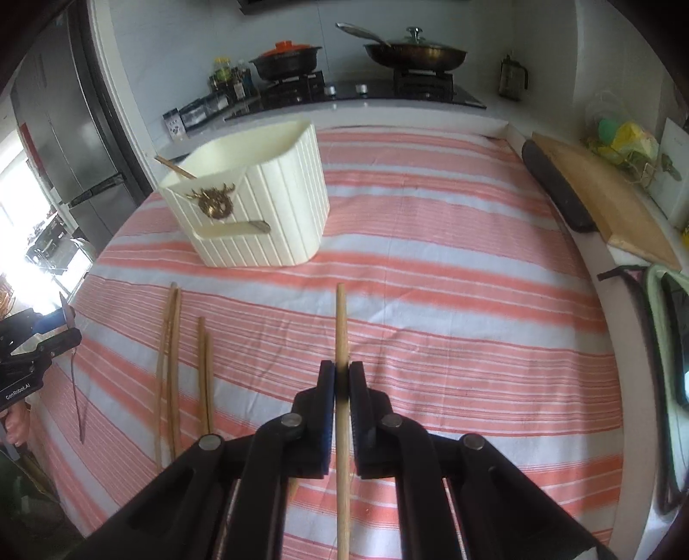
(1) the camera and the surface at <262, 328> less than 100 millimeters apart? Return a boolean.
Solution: false
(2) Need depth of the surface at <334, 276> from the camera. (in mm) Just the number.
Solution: 269
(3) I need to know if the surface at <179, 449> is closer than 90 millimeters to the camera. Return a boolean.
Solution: false
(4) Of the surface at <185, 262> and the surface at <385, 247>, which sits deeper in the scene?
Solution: surface at <185, 262>
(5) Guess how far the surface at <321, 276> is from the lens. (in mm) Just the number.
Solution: 272
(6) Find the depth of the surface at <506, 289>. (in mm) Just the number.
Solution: 233
